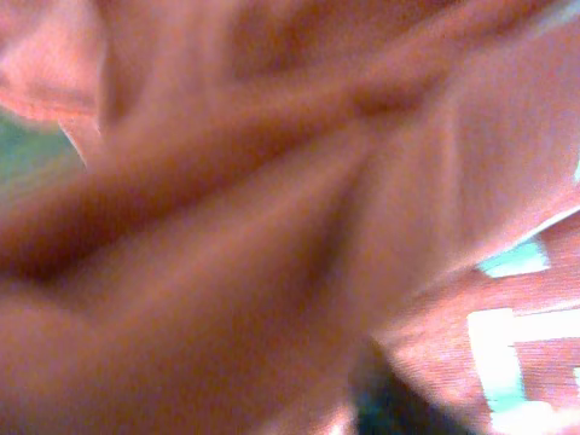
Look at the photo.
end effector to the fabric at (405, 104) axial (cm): 3.2
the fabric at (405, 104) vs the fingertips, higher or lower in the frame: higher
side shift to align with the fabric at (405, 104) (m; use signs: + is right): 0.045
